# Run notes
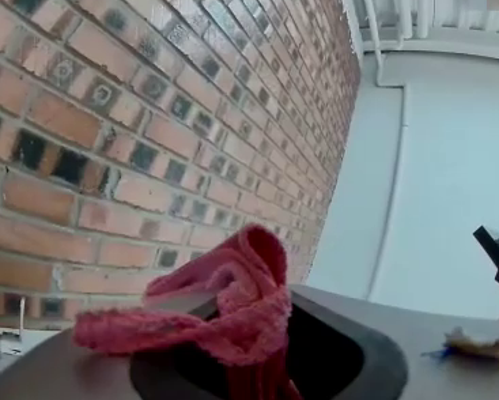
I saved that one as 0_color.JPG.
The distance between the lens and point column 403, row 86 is 112.8 centimeters.
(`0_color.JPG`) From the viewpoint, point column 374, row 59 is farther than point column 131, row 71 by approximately 103.4 centimeters.
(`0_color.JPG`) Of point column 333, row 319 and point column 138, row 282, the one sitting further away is point column 138, row 282.
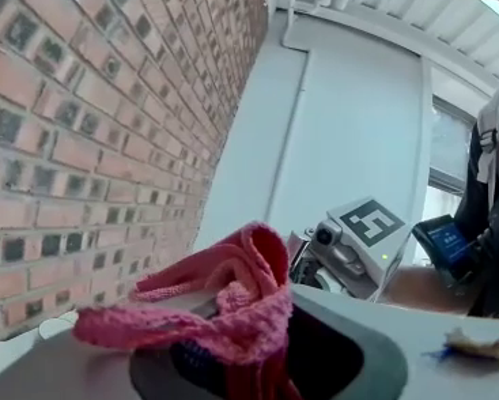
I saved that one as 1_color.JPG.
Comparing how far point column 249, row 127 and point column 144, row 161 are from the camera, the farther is point column 249, row 127.
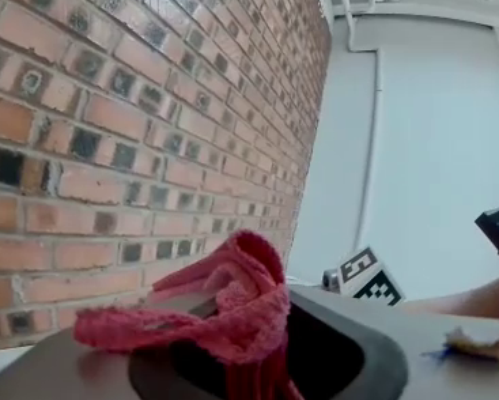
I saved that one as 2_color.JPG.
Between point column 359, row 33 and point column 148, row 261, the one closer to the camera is point column 148, row 261.
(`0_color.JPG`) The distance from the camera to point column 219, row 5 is 36.3 centimeters.
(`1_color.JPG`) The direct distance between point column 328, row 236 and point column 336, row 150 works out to 116.1 centimeters.
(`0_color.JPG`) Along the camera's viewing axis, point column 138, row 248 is 39.5 centimeters out.
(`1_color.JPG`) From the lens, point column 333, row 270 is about 18.8 centimeters away.
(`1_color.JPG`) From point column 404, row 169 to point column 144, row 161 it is 147.8 centimeters.
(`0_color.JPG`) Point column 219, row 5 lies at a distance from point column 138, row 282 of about 64.1 centimeters.
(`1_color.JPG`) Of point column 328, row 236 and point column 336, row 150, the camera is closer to point column 328, row 236.
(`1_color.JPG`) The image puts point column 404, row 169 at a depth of 114.7 centimeters.
